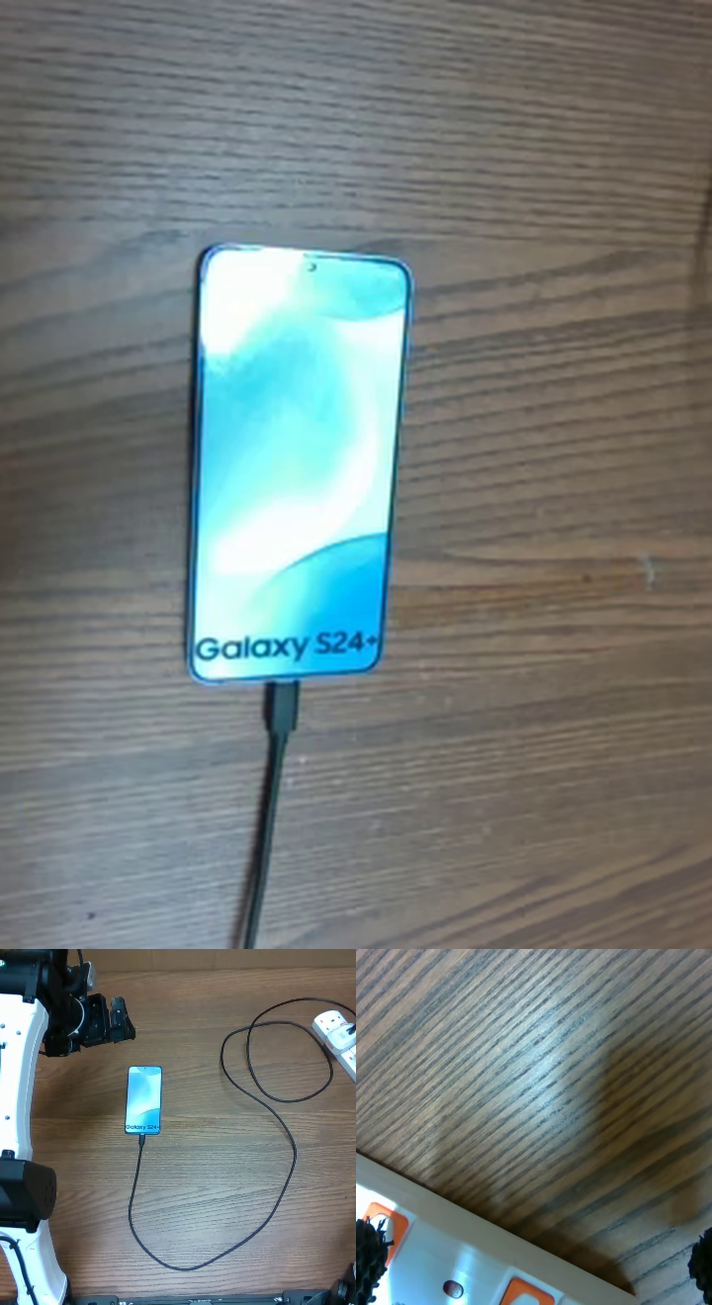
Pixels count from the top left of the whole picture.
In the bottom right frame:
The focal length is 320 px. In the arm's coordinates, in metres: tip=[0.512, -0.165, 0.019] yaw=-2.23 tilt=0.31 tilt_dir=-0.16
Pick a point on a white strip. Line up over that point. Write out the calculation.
White strip: pixel (461, 1245)
Going straight down, the gripper lands at: (556, 1212)
Gap right in the image ≈ -0.028 m
Gap up in the image ≈ -0.005 m
Image right, in the arm's axes = (cos(yaw), sin(yaw)) = (cos(-2.23), sin(-2.23)) = (-0.612, -0.790)
Image up, in the arm's axes = (-sin(yaw), cos(yaw)) = (0.790, -0.612)
Move = gap right × image right + gap up × image up = -0.028 × (-0.612, -0.790) + (-0.005) × (0.790, -0.612) = (0.013, 0.025) m
Target = tip + move = (0.512, -0.165) + (0.013, 0.025) = (0.525, -0.140) m
Length of the move = √(0.013² + 0.025²) = 0.028 m
Lined up to begin with (within 0.02 m)? 0.028 ≥ 0.02, so no
